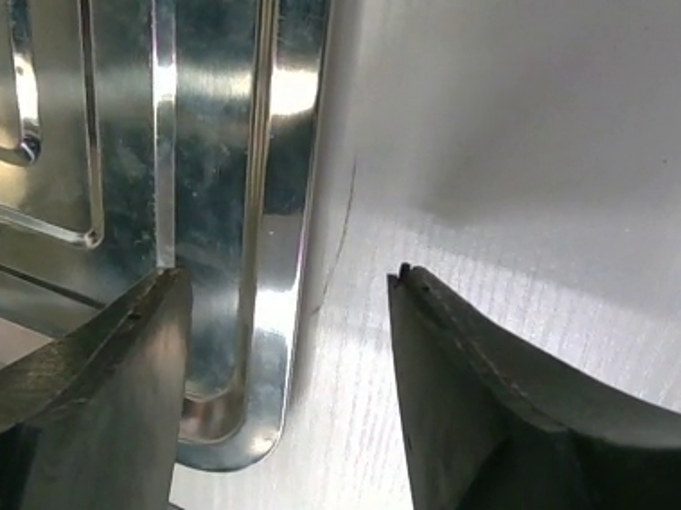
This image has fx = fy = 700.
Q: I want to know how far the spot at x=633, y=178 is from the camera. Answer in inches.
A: 5.4 in from the camera.
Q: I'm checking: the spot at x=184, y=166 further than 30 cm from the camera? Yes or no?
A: No.
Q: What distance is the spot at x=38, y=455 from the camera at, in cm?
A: 6.6 cm.
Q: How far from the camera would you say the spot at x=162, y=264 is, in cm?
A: Roughly 19.6 cm from the viewpoint.
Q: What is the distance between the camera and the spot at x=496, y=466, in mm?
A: The camera is 77 mm from the spot at x=496, y=466.
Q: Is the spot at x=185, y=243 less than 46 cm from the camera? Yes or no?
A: Yes.
